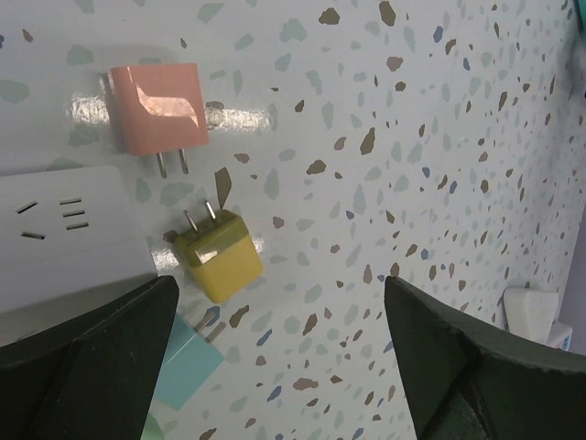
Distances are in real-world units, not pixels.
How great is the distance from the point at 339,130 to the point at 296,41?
7.2 centimetres

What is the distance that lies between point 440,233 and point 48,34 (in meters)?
0.38

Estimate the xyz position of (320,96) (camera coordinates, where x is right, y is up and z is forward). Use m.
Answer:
(0.016, 0.093, 0.263)

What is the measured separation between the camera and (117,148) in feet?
0.63

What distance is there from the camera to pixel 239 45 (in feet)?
0.72

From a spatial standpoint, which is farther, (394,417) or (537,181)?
(537,181)

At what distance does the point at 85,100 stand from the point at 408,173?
0.886 feet

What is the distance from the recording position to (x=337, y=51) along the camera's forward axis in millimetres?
264

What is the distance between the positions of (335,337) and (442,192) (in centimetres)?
19.3

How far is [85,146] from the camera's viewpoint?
0.601ft

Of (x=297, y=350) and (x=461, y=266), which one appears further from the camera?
(x=461, y=266)

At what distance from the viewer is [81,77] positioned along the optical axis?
0.577ft

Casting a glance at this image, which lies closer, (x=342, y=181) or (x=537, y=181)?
(x=342, y=181)

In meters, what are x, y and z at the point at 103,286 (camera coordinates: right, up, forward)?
(-0.071, -0.023, 0.129)

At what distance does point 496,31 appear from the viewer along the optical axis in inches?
14.96

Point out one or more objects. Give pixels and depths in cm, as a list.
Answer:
- light blue plug (188, 362): 21.7 cm
- white socket block (64, 229): 13.2 cm
- pink plug (156, 110): 17.5 cm
- yellow plug (220, 257): 21.3 cm

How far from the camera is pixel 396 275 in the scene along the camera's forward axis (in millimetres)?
367

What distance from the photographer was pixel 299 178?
0.879 ft
